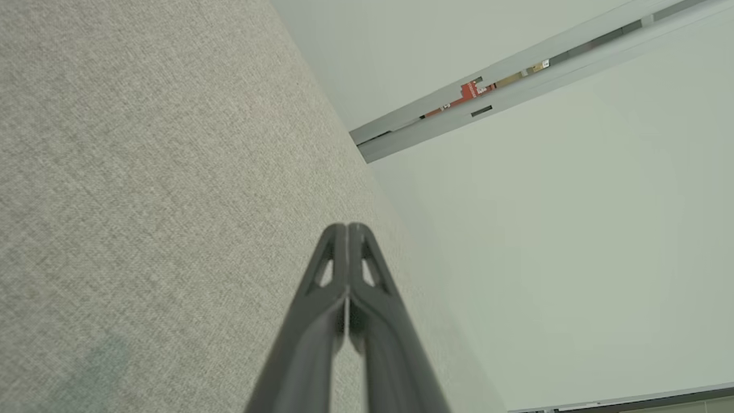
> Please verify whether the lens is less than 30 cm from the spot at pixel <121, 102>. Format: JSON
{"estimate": true}
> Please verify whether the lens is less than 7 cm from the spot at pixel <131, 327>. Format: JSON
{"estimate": false}
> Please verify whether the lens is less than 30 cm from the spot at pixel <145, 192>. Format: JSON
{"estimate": true}
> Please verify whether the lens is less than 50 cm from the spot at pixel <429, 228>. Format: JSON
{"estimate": false}
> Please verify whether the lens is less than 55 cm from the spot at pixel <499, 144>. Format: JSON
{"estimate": false}
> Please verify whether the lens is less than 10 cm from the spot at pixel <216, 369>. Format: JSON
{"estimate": false}
